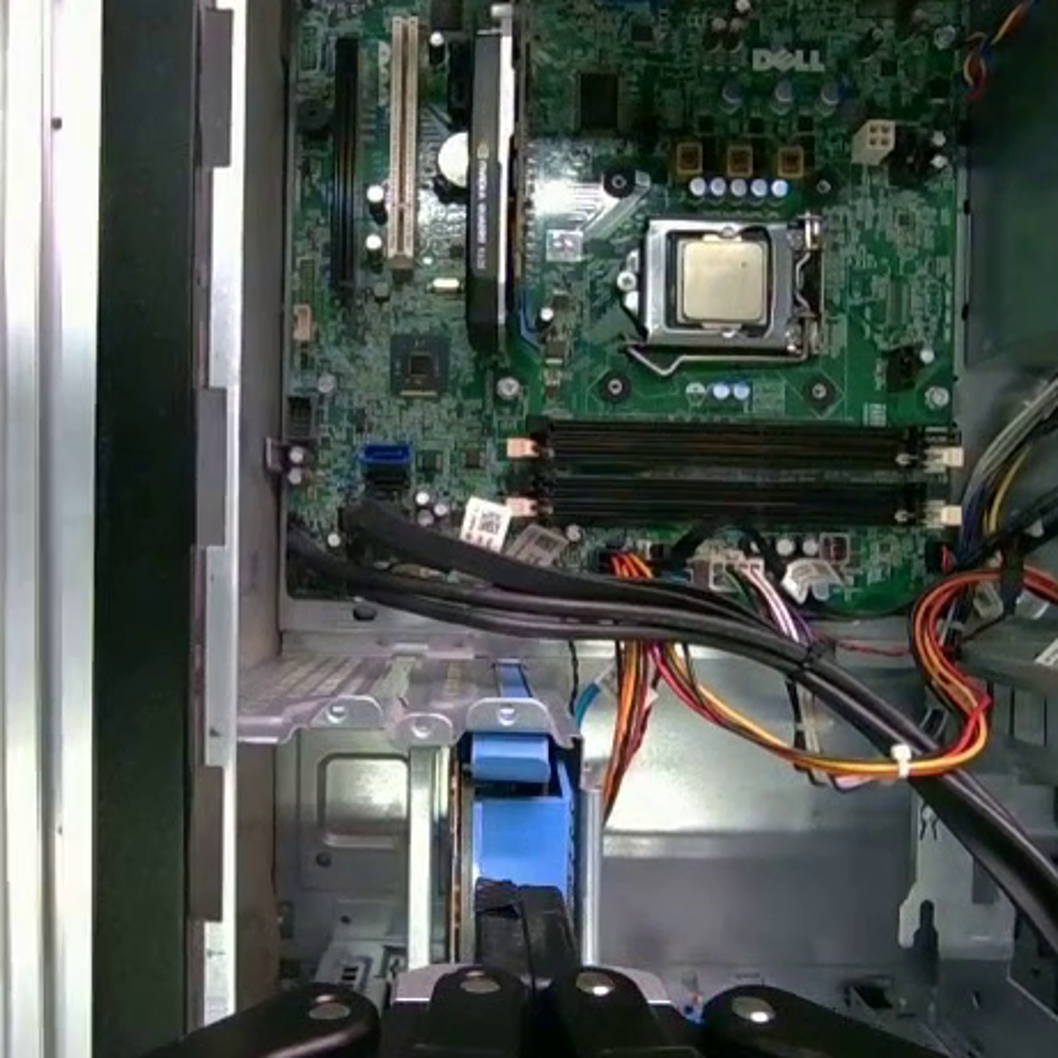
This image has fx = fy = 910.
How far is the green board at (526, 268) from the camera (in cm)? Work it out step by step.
Actual span: about 24.3 cm
Endpoints: (290, 268), (955, 268)
Apparent span = 955 - 290 = 665 px
Distance from the camera = focal length * actual span / apparent span = 910 * 24.3 / 665 = 33.3 cm
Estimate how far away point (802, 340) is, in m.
0.328
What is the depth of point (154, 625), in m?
0.176
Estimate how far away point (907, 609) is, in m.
0.333
